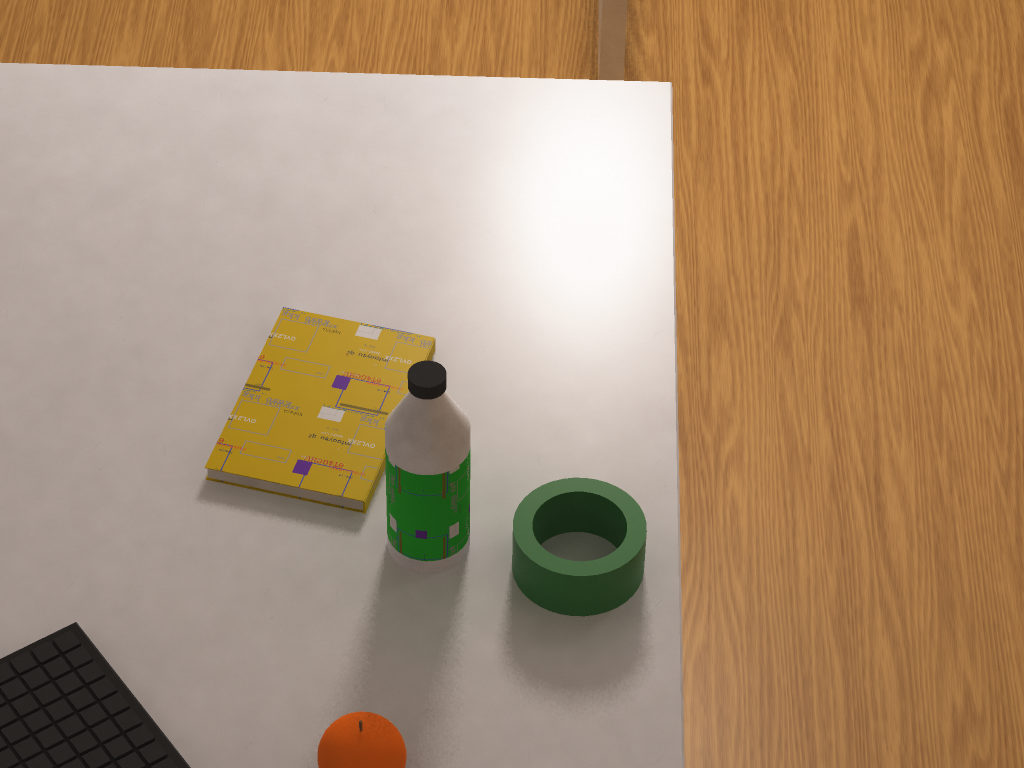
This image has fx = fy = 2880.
> how far away is the book at (318, 410) from the camera in this shot
2.44 meters
> Say whether the spot at pixel (522, 541) sits closer to the lens than the spot at pixel (752, 722) does.
yes
> Depth of the bottle at (427, 474) from the viewer?
2.24 meters
> What distance is there between the spot at pixel (752, 722) and the bottle at (427, 474)?
0.93 meters
> i need the depth for the spot at pixel (397, 388)
2.46 meters
